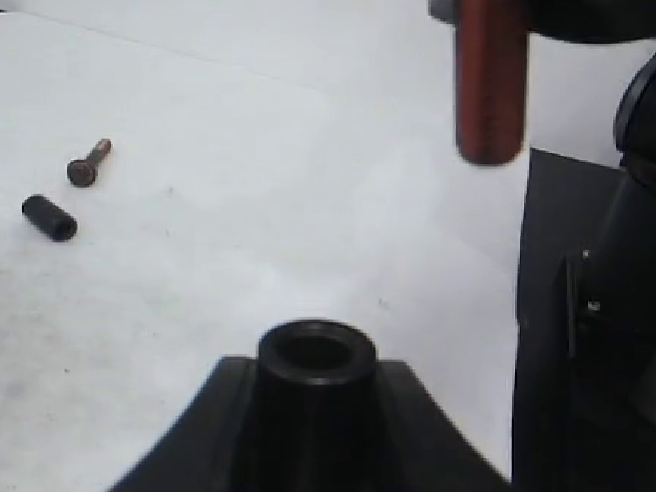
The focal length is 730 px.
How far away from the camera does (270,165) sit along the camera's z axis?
1.907 feet

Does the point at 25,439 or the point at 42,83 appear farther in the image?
the point at 42,83

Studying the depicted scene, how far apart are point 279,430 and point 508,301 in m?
0.380

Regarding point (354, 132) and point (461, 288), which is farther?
point (354, 132)

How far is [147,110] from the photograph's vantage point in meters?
0.633

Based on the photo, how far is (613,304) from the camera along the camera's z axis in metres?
0.452

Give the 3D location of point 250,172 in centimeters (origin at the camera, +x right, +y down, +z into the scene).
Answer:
(-6.0, -5.7, 56.2)

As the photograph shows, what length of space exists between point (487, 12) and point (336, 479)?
0.067 meters

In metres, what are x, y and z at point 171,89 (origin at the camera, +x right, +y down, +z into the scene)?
(-0.150, -0.149, 0.688)

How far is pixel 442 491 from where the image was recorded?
0.262 ft

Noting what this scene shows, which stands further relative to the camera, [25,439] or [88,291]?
[88,291]

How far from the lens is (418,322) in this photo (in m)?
0.429

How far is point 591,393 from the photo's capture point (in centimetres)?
39.9

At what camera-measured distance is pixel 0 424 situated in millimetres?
313

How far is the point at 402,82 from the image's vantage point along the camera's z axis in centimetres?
71.5

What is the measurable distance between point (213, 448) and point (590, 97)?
2.195ft
